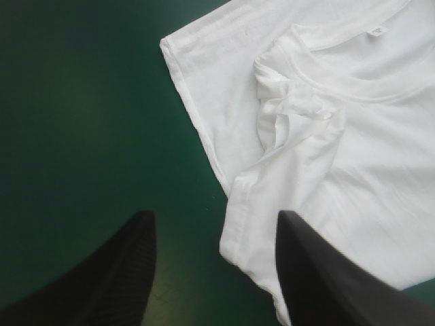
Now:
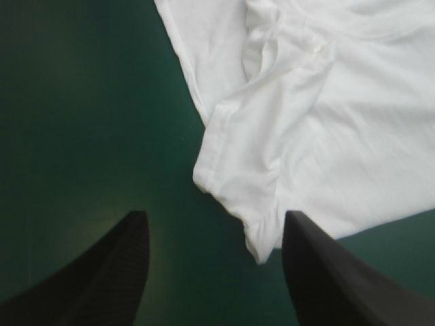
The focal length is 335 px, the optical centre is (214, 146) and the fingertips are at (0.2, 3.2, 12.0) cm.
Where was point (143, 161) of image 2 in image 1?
[171, 235]
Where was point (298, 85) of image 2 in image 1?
[312, 156]
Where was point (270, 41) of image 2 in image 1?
[282, 115]
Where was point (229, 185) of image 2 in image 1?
[255, 257]
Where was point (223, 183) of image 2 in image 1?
[250, 256]
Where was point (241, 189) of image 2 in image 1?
[267, 261]
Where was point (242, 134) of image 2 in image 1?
[263, 205]
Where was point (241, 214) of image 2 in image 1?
[269, 288]
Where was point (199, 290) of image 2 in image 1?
out of view
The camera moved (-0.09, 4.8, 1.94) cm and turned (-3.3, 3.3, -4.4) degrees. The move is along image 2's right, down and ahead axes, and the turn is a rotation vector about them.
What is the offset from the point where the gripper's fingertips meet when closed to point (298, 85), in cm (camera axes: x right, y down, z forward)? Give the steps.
Match in image 1: (312, 156)
Lens distortion: small
With the camera's turn undone = (312, 156) rotated by (3.3, -3.3, 4.4) degrees = (291, 143)
Disparity in y = 143 - 85 = 58 px
Pixels from centre = 143 - 146 = -3 px
Depth = (focal length * move down - pixels from centre * move ahead) / disparity = (335 * 4.8 - (-3) * 1.94) / 58 = (1608 - (-5.82)) / 58 = 1613.82 / 58 = 27.8 cm
Right of the camera = (x - centre x) * depth / focal length = (298 - 214) * 27.8 / 335 = 7.0 cm
Down from the camera = (y - centre y) * depth / focal length = (85 - 146) * 27.8 / 335 = -5.1 cm
From the fingertips = (right, down, depth) - fingertips = (7.0, -5.1, 27.8) - (0.2, 3.2, 12.0) = (6.8, -8.3, 15.8) cm
Would closing now pinch that exact spot? no
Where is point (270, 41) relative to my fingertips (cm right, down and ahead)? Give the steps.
Match in image 1: (282, 115)
Lens distortion: small
With the camera's turn undone = (282, 115) rotated by (3.3, -3.3, 4.4) degrees = (265, 100)
Disparity in y = 100 - 41 = 59 px
Pixels from centre = 100 - 146 = -46 px
Depth = (focal length * move down - pixels from centre * move ahead) / disparity = (335 * 4.8 - (-46) * 1.94) / 59 = (1608 - (-89.24)) / 59 = 1697.24 / 59 = 28.8 cm
Right of the camera = (x - centre x) * depth / focal length = (270 - 214) * 28.8 / 335 = 4.8 cm
Down from the camera = (y - centre y) * depth / focal length = (41 - 146) * 28.8 / 335 = -9.0 cm
From the fingertips = (right, down, depth) - fingertips = (4.8, -9.0, 28.8) - (0.2, 3.2, 12.0) = (4.6, -12.2, 16.8) cm
Would closing now pinch that exact spot? no
